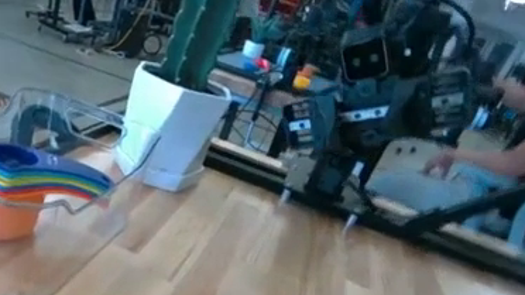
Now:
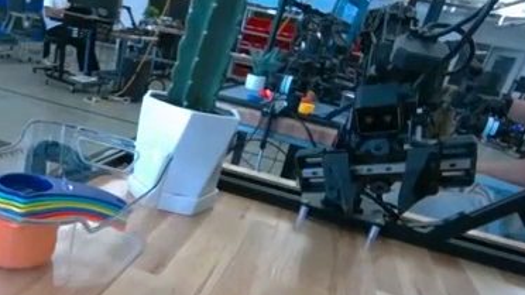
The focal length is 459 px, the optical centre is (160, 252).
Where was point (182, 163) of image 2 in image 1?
[170, 141]
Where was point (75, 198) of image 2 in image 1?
[60, 174]
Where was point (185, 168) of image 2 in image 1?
[172, 147]
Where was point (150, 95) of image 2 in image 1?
[142, 67]
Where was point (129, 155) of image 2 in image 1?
[117, 129]
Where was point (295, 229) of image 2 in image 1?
[276, 213]
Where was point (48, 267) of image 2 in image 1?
[30, 239]
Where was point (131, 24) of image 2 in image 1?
out of view
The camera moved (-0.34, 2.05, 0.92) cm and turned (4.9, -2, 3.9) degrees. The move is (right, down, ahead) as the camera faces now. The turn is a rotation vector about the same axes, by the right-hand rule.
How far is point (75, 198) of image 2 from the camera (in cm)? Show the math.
Match in image 1: (60, 174)
Lens distortion: small
Corrected for the turn = (60, 174) rotated by (-4.9, 2, -3.9) degrees = (74, 221)
Parallax in y = 221 - 198 = 23 px
Pixels from centre = 221 - 252 = -31 px
Depth = (focal length × move down - pixels from centre × move ahead) / parallax = (459 × 2.05 - (-31) × 0.92) / 23 = (940.95 - (-28.52)) / 23 = 969.47 / 23 = 42.2 cm
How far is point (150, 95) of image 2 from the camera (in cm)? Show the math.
Match in image 1: (142, 67)
Lens distortion: small
Corrected for the turn = (142, 67) rotated by (-4.9, 2, -3.9) degrees = (147, 112)
Parallax in y = 112 - 95 = 17 px
Pixels from centre = 112 - 252 = -140 px
Depth = (focal length × move down - pixels from centre × move ahead) / parallax = (459 × 2.05 - (-140) × 0.92) / 17 = (940.95 - (-128.8)) / 17 = 1069.75 / 17 = 62.9 cm
